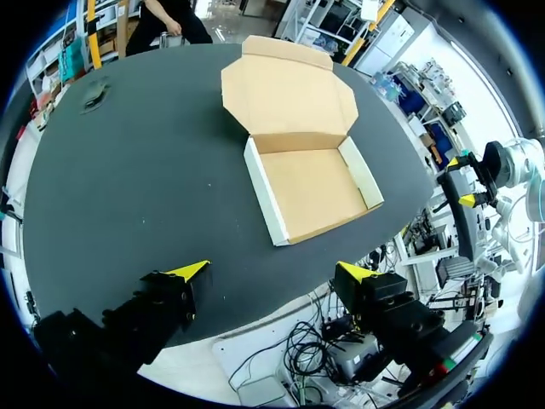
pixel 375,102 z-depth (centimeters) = 54
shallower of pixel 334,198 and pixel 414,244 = pixel 334,198
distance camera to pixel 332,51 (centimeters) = 233
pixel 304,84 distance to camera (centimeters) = 25
